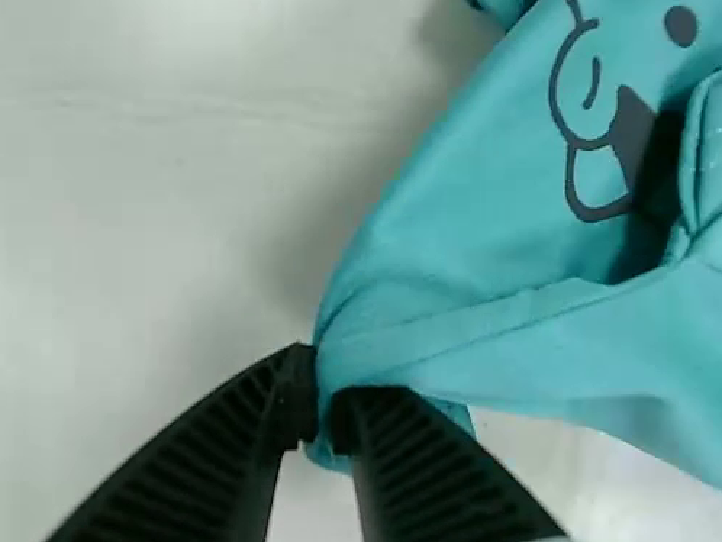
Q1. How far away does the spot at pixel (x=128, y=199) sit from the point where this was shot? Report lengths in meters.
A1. 0.267 m from the camera.

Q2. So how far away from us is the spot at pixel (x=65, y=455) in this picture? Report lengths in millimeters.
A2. That's 291 mm.

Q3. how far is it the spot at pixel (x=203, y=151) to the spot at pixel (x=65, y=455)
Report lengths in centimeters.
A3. It comes to 15.1 cm.

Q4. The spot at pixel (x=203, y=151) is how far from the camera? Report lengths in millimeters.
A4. About 257 mm.

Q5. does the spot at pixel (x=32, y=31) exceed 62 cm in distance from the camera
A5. No

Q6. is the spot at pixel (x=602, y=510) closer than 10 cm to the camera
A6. No

